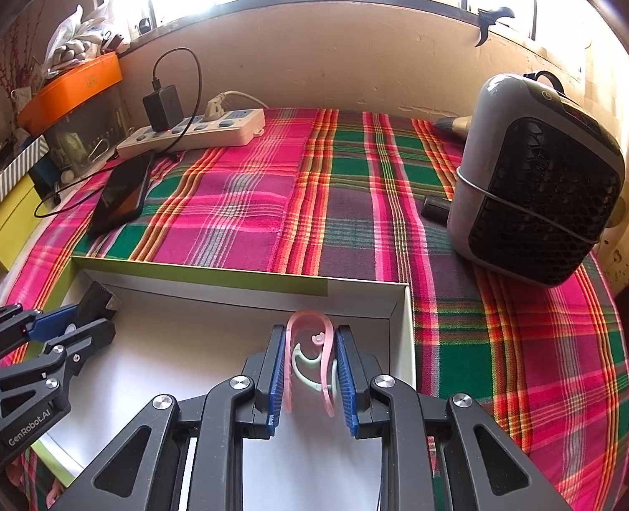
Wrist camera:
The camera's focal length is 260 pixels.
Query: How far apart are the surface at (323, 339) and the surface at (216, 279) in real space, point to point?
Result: About 6.4 centimetres.
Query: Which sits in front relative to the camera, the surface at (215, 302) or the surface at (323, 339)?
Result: The surface at (323, 339).
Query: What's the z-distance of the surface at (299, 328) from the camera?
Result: About 12.0 centimetres.
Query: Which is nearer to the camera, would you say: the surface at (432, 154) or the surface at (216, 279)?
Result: The surface at (216, 279).
